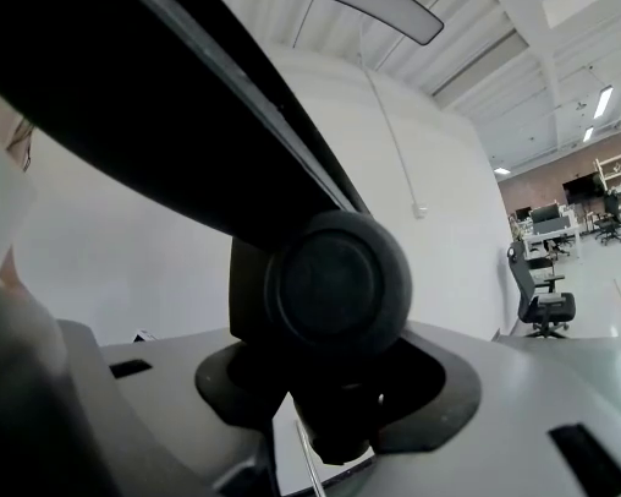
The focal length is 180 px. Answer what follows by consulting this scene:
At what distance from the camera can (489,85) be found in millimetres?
938

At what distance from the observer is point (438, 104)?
4.254 ft

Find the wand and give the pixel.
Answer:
(313,481)

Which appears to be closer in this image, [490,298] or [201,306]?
[201,306]

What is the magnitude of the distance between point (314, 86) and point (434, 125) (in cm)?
117.9

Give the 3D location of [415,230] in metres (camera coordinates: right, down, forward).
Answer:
(0.584, -0.091, 0.923)

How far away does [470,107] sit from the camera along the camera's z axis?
136.2 centimetres

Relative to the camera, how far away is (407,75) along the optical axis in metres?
1.064

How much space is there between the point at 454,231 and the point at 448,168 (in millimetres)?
565

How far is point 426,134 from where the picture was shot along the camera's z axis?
1117mm

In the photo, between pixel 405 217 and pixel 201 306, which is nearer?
pixel 201 306

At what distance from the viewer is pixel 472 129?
1.585 meters

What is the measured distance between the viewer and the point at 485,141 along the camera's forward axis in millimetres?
2101

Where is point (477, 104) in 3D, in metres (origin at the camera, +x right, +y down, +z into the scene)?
(2.037, -1.789, 1.289)

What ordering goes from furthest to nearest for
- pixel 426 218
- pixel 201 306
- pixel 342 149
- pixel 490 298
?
1. pixel 490 298
2. pixel 426 218
3. pixel 342 149
4. pixel 201 306

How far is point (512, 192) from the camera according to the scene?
11.030 feet

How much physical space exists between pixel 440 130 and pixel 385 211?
1256mm

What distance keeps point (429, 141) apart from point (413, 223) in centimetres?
82.1
